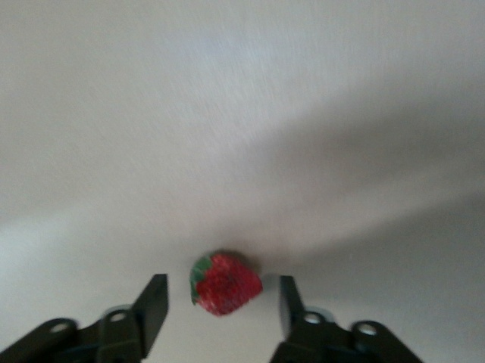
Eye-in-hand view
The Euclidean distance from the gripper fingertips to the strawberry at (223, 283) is 6 mm.
